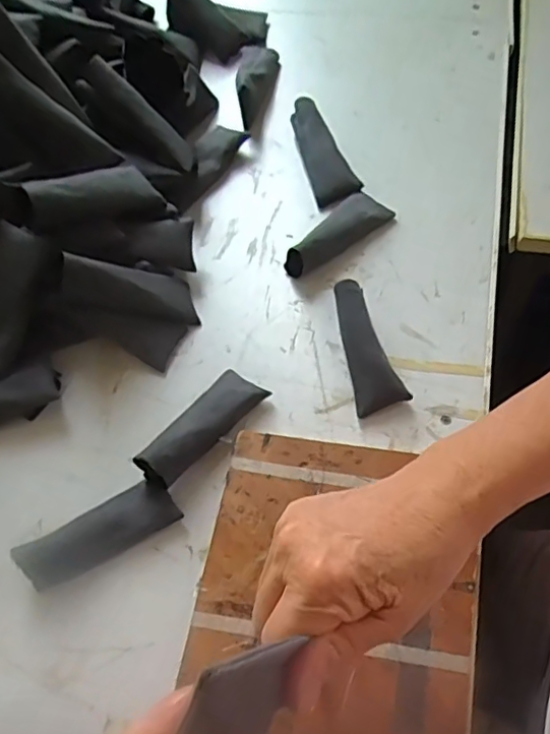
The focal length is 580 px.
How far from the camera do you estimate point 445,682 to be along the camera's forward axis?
0.328 m

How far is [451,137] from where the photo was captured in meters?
0.567

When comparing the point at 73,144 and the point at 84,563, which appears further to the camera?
the point at 73,144

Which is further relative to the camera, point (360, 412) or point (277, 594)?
point (360, 412)

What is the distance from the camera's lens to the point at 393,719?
0.325 meters

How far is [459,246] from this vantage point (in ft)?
1.670

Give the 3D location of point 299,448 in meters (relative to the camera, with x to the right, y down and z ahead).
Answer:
(0.018, 0.060, 0.420)

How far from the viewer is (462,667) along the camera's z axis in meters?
0.329

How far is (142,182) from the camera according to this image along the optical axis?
1.676ft

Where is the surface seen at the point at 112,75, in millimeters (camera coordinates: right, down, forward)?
(-130, -236, 530)

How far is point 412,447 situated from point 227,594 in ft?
0.551

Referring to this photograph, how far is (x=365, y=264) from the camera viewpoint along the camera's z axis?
1.677 ft

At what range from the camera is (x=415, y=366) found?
45.4 cm

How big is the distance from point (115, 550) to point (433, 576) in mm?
255

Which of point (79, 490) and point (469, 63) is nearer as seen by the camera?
point (79, 490)

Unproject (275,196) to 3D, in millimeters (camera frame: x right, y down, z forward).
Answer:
(3, -156, 568)

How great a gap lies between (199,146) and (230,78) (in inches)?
4.49

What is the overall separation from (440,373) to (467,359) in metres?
0.024

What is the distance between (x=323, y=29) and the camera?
0.660 meters

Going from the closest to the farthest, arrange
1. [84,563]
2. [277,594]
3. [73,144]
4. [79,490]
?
[277,594], [84,563], [79,490], [73,144]

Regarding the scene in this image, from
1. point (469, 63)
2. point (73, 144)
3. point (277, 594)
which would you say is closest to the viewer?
point (277, 594)

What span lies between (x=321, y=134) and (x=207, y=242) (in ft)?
0.478

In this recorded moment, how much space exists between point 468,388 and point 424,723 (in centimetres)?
23.6
